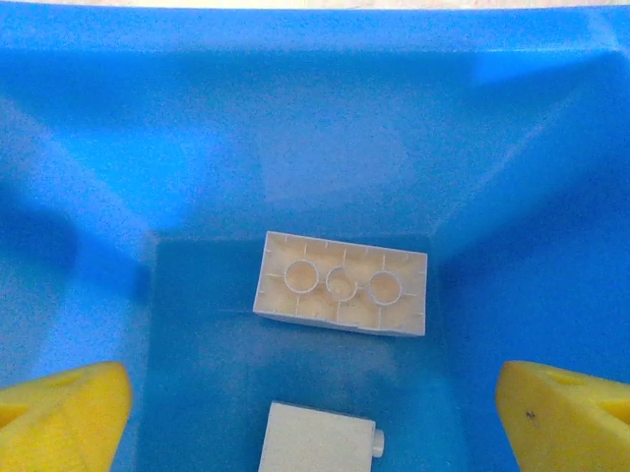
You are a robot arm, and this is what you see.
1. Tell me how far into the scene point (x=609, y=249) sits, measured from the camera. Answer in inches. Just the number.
4.5
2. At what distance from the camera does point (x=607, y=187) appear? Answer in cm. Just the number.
11.3
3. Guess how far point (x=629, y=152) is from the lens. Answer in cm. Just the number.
10.7
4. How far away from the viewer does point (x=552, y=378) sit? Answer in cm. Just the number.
7.8
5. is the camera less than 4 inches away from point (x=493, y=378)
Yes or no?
no
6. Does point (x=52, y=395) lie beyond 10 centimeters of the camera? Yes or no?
no
